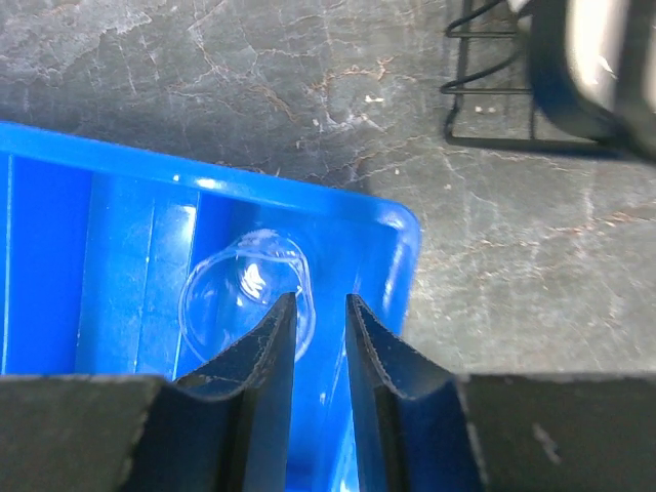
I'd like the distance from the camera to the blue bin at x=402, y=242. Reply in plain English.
That's 15.0 centimeters.
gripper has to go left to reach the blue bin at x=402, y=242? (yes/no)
no
